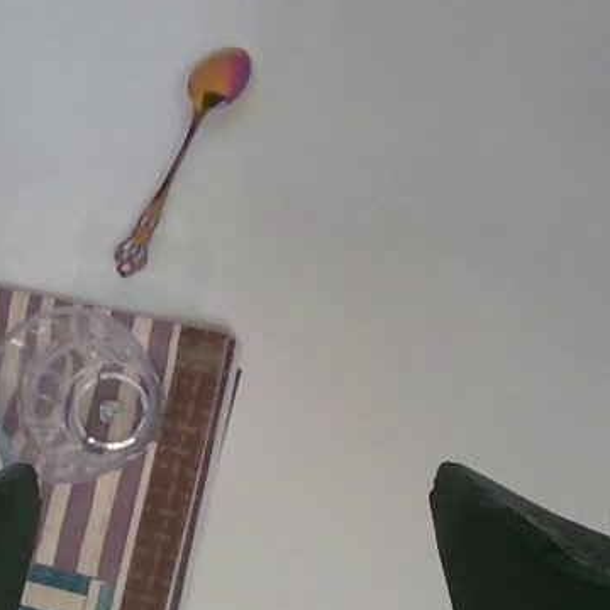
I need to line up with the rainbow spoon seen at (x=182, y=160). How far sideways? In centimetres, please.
left 3.3 centimetres

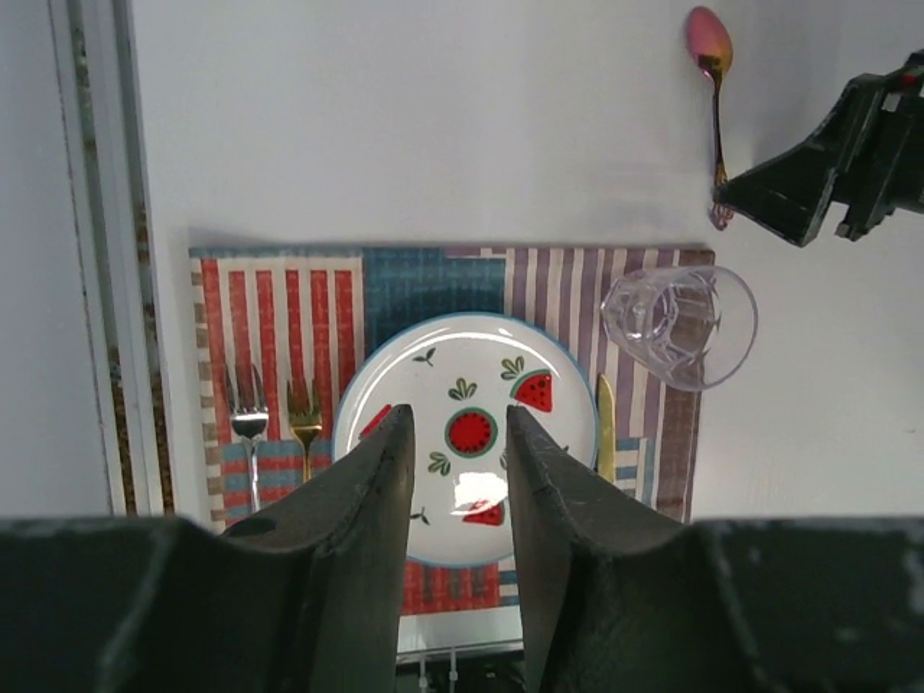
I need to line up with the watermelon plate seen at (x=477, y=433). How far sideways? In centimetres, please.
right 1.2 centimetres

